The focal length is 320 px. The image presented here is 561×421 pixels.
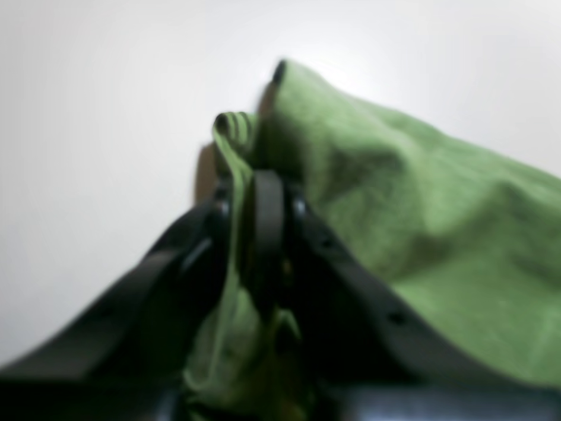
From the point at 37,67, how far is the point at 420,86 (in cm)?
17.5

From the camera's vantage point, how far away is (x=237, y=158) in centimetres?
12.4

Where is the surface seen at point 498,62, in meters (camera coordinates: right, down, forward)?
(0.113, -0.077, 0.179)

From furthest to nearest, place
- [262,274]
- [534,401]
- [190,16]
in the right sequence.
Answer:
1. [190,16]
2. [262,274]
3. [534,401]

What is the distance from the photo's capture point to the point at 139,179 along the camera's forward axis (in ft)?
0.412

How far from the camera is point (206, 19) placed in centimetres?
14.7

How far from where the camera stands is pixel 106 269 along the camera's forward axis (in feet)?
0.380

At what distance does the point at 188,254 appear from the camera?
82mm

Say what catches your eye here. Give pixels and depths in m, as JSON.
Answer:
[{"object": "t-shirt", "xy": [458, 234], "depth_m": 0.144}]

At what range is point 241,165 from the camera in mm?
122

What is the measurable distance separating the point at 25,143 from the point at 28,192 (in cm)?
2.0

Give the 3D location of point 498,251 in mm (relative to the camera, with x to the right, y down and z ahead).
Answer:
(95, 18, 149)

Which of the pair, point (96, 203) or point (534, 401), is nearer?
point (534, 401)

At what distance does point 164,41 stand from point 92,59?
0.032m

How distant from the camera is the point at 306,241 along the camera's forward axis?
91 millimetres

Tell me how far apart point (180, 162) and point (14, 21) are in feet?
0.316

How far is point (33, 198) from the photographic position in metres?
0.115

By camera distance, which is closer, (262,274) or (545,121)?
(262,274)
